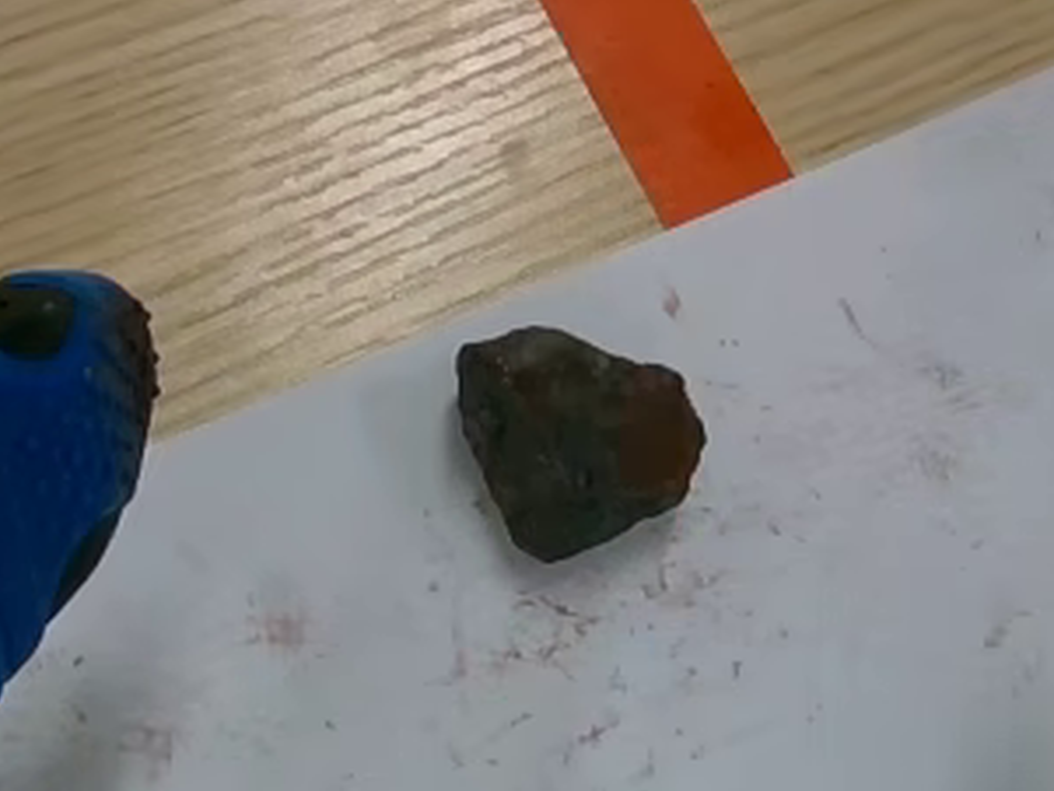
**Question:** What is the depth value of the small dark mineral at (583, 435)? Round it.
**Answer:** 15 cm

